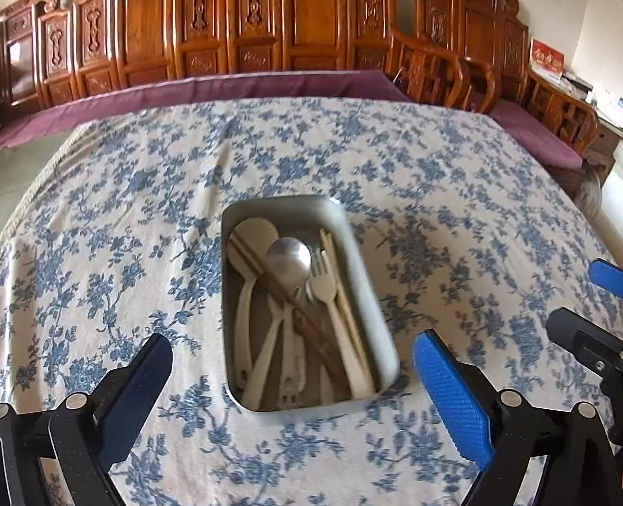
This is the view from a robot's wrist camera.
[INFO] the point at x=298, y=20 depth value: 100 centimetres
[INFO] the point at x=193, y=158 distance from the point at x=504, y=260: 48 centimetres
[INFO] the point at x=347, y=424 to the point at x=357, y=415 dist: 1 centimetre
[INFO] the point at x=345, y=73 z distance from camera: 110 centimetres
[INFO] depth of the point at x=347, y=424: 23 centimetres
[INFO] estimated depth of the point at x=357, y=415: 23 centimetres
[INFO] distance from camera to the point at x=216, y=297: 30 centimetres
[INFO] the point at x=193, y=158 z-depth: 45 centimetres
